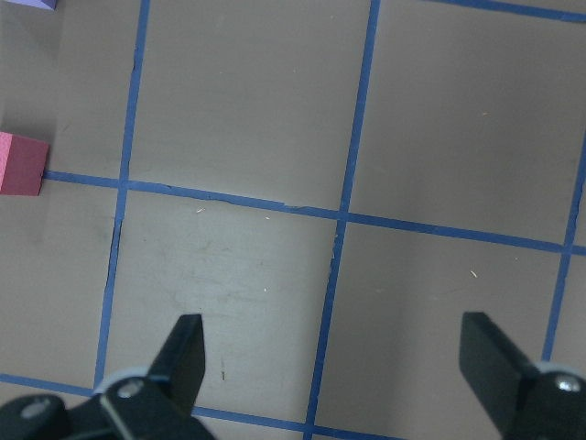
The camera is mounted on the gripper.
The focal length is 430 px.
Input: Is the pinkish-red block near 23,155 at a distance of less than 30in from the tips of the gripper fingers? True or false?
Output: true
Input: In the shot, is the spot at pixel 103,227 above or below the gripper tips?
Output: above
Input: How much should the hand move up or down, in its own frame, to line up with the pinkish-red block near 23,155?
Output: 1.8in up
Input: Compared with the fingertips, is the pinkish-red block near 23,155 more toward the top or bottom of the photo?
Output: top
